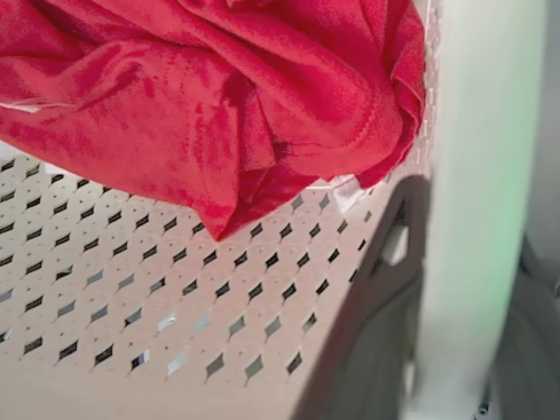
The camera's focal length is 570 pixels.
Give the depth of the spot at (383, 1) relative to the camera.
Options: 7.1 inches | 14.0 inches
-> 7.1 inches
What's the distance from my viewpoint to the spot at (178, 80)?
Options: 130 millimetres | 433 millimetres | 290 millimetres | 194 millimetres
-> 194 millimetres
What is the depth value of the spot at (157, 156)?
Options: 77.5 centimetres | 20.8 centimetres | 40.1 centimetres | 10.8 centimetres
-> 20.8 centimetres
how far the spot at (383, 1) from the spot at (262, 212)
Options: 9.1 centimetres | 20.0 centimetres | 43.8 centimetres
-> 9.1 centimetres
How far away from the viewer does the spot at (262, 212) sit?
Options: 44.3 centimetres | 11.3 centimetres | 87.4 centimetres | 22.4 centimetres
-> 22.4 centimetres
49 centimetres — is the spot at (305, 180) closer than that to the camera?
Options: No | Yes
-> Yes
